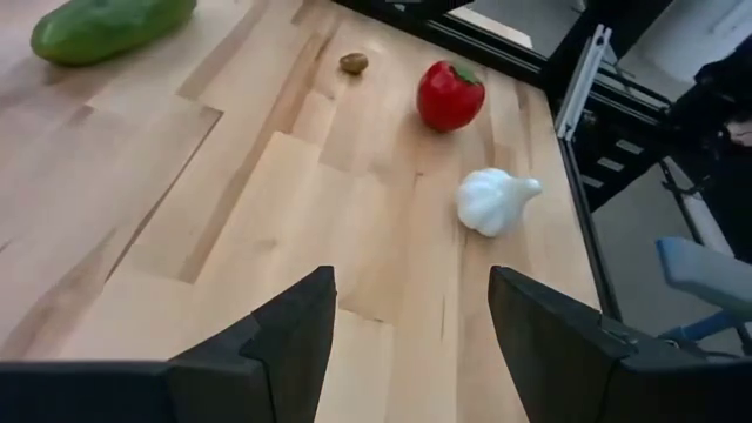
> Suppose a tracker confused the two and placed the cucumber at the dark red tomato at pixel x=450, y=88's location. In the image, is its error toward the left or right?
right
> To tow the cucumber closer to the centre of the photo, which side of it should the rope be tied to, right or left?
right
